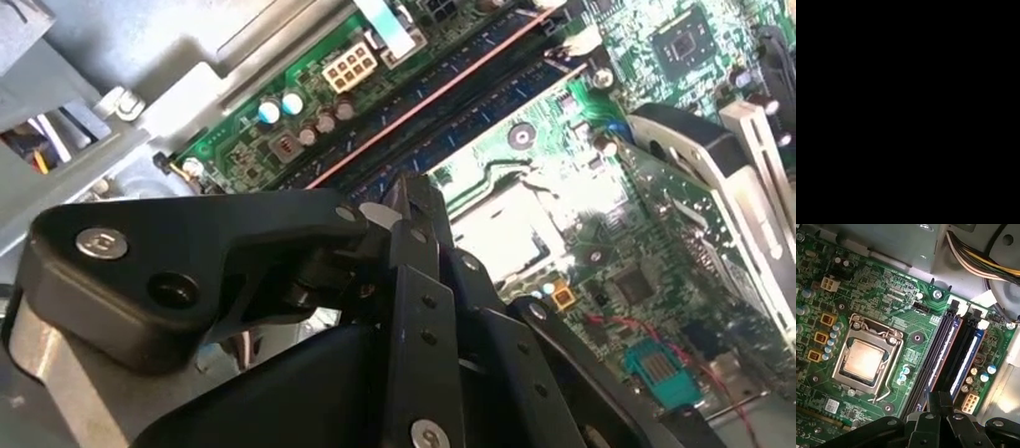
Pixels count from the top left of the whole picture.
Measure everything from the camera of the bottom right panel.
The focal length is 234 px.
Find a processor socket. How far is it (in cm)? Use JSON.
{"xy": [863, 363], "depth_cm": 21.4}
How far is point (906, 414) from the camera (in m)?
0.219
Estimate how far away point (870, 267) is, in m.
0.208
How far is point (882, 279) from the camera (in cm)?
20.9
